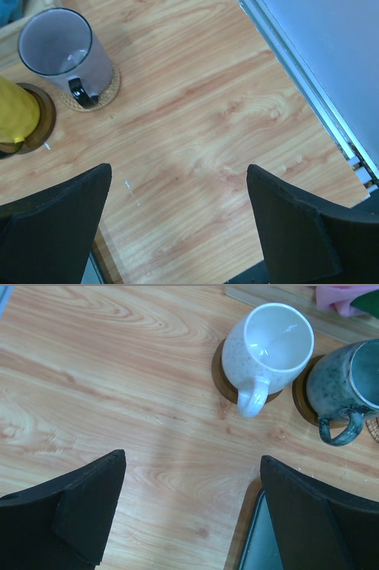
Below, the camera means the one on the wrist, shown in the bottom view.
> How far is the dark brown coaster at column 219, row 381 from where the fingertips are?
About 19.0cm
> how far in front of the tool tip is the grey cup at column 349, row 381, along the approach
About 11.8cm
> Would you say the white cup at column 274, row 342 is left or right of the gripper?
Right
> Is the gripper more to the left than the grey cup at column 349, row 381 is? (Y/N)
Y
